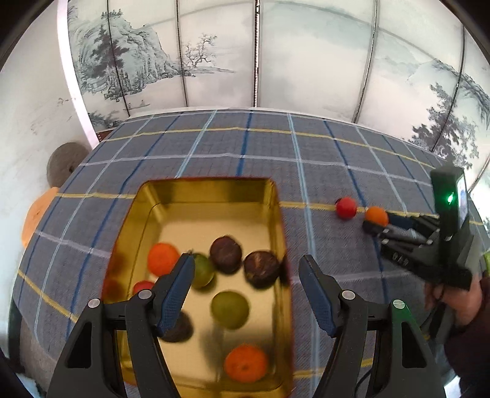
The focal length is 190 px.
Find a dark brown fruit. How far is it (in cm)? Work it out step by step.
Location: (225, 252)
Edge pixels: (213, 242), (239, 268)
Apparent size = √((239 - 213)² + (268 - 242)²) = 37 px
Actual size ≈ 3.9 cm
Distance from the camera = focal length × actual size / apparent size = 190 × 3.9 / 37 = 20.0 cm
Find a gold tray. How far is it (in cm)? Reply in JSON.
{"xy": [186, 213], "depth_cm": 25.3}
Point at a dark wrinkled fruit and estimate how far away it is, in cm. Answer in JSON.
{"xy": [182, 331], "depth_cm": 14.2}
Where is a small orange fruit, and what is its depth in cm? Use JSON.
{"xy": [375, 214], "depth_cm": 21.9}
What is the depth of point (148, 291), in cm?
7.2
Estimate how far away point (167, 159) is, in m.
0.337
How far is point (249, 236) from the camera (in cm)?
23.3
